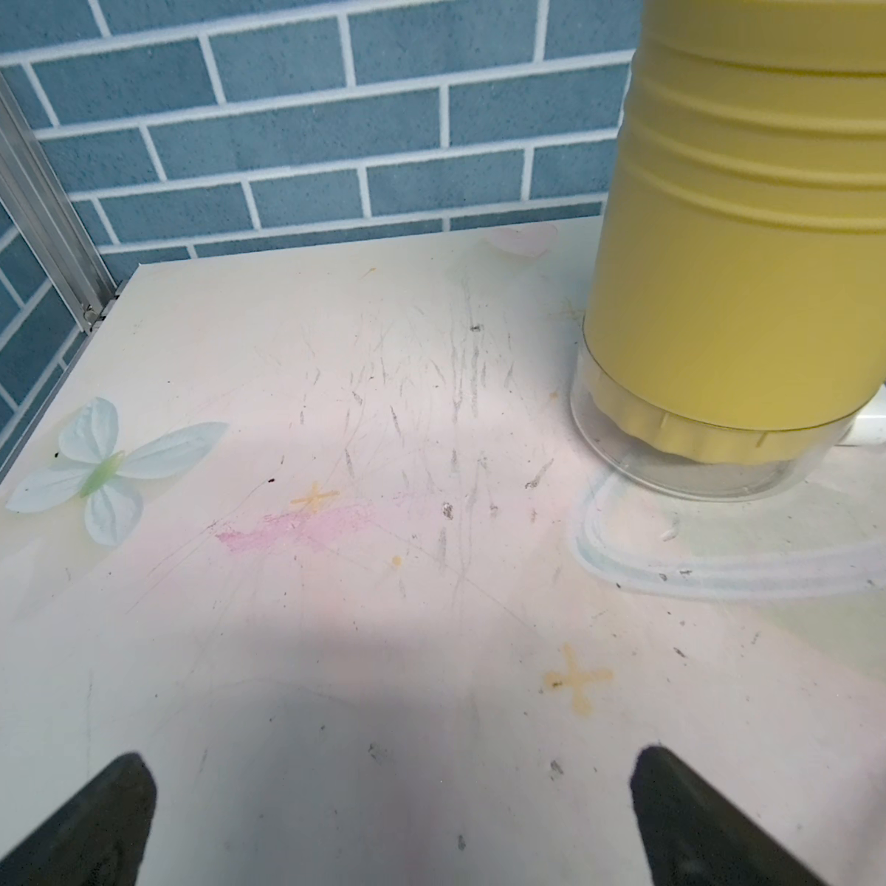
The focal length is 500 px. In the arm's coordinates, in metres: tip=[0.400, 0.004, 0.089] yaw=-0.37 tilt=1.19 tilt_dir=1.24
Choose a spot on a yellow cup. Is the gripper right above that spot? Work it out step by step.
Yellow cup: pixel (810, 230)
Spot straight below the gripper: (415, 829)
Error right in the picture ≈ 0.110 m
Error up in the picture ≈ 0.100 m
Picture right, in the arm's axes = (cos(yaw), sin(yaw)) = (cos(-0.37), sin(-0.37)) = (0.932, -0.362)
Picture up, in the arm's axes = (-sin(yaw), cos(yaw)) = (0.362, 0.932)
Move = error right × picture right + error up × picture up = 0.110 × (0.932, -0.362) + 0.100 × (0.362, 0.932) = (0.139, 0.053) m
New position = tip + move = (0.400, 0.004) + (0.139, 0.053) = (0.539, 0.057) m
Length of the move = √(0.139² + 0.053²) = 0.149 m
Lined up (within 0.02 m)? 0.149 ≥ 0.02, so no
